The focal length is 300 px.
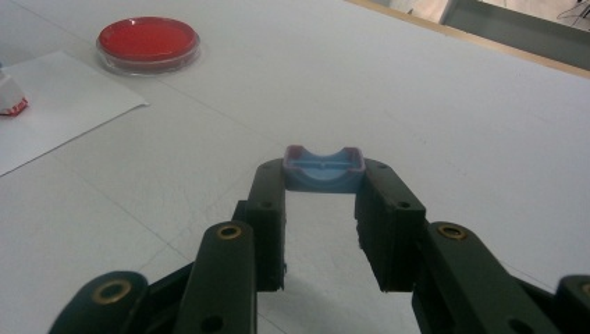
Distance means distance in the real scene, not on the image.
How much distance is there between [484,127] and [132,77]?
281mm

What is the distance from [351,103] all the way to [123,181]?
170 mm

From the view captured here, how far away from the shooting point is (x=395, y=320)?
0.431 feet

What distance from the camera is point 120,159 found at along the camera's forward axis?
0.17m

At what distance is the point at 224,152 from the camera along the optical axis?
18.9 centimetres

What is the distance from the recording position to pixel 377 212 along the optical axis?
3.05 inches

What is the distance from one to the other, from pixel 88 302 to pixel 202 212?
108 mm

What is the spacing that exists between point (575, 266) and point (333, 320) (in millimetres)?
139

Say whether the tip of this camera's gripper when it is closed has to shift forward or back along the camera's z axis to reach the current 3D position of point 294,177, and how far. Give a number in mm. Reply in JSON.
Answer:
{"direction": "back", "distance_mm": 30}

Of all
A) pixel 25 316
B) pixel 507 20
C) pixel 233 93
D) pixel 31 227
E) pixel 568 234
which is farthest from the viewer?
pixel 507 20

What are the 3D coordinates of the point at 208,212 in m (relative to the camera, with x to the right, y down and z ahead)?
(-0.045, 0.024, 0.158)

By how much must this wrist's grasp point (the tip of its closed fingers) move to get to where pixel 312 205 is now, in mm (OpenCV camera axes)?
(1, 15, 56)

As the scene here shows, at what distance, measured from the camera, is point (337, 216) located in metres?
0.17

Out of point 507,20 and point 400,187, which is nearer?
point 400,187

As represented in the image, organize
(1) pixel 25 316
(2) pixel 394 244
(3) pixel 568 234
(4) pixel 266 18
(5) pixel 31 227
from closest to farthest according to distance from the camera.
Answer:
(2) pixel 394 244
(1) pixel 25 316
(5) pixel 31 227
(3) pixel 568 234
(4) pixel 266 18

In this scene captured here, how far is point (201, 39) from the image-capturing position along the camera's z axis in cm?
28.8

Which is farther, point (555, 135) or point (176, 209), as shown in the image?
point (555, 135)

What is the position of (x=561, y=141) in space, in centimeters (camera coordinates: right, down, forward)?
(21.6, -2.0, 24.2)

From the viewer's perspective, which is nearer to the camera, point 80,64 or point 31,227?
point 31,227

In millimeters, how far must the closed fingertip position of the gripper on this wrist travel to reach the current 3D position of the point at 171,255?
79

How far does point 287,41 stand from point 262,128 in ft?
0.46

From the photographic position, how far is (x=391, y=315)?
133 millimetres

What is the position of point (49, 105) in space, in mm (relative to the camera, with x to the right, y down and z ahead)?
(-163, -41, 200)

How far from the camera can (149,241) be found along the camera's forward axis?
0.14m

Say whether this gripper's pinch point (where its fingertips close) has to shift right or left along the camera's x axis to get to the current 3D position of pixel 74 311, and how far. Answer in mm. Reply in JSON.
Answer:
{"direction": "left", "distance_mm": 44}

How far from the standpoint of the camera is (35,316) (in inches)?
4.59

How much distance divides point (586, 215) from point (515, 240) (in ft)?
0.21
